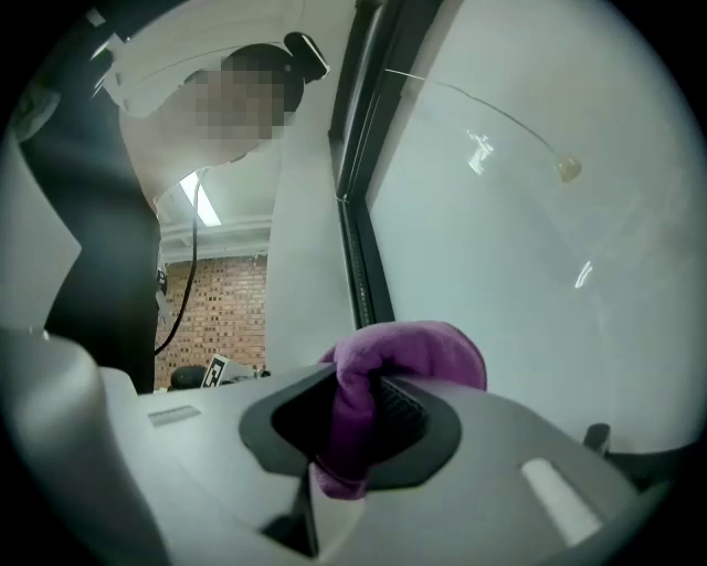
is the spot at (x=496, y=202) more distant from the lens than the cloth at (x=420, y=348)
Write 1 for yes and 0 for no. 1
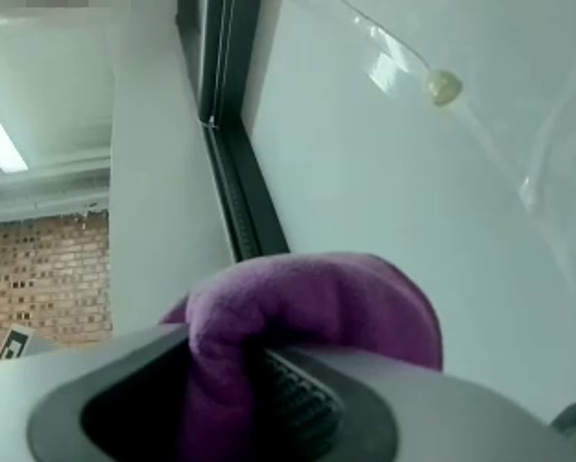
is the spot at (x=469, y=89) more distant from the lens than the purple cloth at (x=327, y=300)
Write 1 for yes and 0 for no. 1
